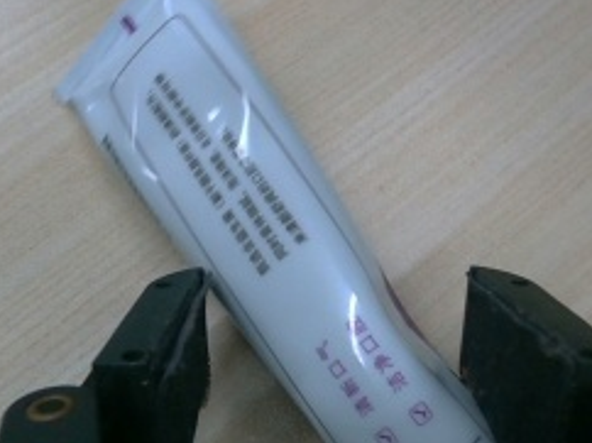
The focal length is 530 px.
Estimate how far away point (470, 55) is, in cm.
14.0
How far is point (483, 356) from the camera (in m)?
0.085
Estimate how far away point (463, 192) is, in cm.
12.8
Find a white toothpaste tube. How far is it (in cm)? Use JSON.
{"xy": [172, 101], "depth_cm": 11.1}
